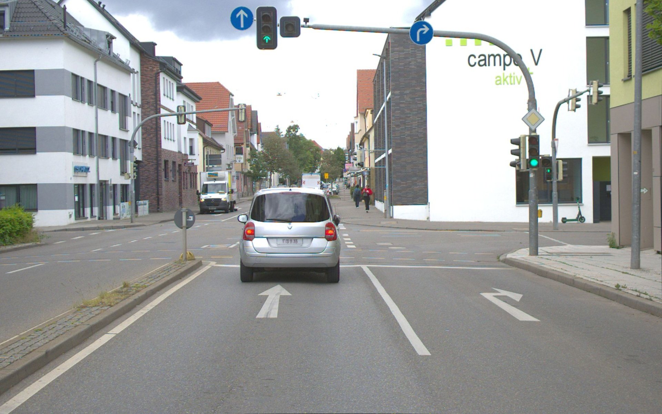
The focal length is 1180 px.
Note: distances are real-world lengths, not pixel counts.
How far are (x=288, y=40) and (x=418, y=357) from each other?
19.2 metres

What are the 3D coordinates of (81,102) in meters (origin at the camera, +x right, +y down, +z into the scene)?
(-12.33, -4.93, 58.82)

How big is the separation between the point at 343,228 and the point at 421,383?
9637 mm

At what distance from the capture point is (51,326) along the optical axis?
13.1 metres

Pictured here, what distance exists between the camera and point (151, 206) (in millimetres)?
72235

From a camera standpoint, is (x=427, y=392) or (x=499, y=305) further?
(x=499, y=305)

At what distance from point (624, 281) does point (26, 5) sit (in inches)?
1802

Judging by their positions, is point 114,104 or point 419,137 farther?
point 114,104

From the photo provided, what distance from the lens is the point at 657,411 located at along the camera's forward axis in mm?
8333

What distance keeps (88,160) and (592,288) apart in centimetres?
4468

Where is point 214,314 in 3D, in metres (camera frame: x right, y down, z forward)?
(-1.41, 1.36, 14.56)

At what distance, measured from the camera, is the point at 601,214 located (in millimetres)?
58309

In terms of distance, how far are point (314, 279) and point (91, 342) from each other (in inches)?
338

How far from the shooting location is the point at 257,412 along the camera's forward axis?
8.06 m

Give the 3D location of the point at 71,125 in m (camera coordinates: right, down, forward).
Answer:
(-12.55, -3.74, 57.66)

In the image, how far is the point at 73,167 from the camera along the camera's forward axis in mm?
57721

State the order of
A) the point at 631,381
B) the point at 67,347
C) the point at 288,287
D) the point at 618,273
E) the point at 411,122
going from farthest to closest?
the point at 411,122 → the point at 618,273 → the point at 288,287 → the point at 67,347 → the point at 631,381

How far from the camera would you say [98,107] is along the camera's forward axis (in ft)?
206

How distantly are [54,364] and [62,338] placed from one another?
40.6 inches

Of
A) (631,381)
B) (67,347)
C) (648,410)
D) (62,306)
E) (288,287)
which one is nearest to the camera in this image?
(648,410)

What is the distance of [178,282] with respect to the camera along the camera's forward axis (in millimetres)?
18621

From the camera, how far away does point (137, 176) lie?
73.8 m

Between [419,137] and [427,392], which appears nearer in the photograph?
[427,392]
